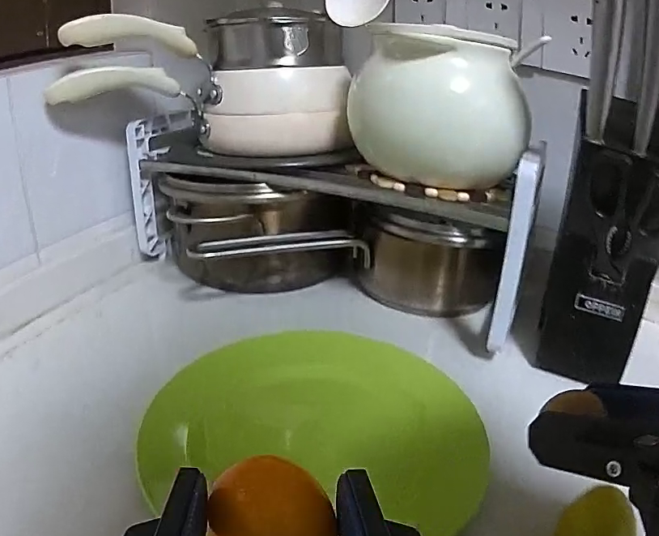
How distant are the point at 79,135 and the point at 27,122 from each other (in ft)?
0.217

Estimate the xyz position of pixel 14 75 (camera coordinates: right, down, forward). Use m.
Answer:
(-0.284, -0.196, 0.376)

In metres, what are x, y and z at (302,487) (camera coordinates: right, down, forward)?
(-0.006, 0.053, 0.112)

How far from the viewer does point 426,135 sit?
36.0cm

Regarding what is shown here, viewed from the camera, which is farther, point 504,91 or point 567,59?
point 567,59

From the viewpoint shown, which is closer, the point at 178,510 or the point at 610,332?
the point at 178,510

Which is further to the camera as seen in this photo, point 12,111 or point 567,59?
point 567,59

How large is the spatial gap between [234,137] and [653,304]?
489mm

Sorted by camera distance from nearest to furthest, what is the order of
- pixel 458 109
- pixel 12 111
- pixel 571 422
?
1. pixel 571 422
2. pixel 458 109
3. pixel 12 111

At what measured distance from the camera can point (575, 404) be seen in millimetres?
162

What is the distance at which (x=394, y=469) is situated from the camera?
285 millimetres

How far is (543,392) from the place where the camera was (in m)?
0.373

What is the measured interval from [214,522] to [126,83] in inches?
16.94

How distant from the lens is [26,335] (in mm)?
411

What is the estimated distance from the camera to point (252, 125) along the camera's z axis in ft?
1.462

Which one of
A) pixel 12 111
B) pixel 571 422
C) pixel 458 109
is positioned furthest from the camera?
pixel 12 111

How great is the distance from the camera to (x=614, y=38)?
25.8 centimetres

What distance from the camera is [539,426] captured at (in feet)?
0.488

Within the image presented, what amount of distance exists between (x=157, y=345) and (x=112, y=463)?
142 mm

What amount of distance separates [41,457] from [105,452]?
0.155 ft

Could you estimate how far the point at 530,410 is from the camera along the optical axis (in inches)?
13.79

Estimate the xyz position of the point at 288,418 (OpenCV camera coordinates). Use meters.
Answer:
(-0.027, 0.102, 0.326)

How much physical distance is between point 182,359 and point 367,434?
0.169 m
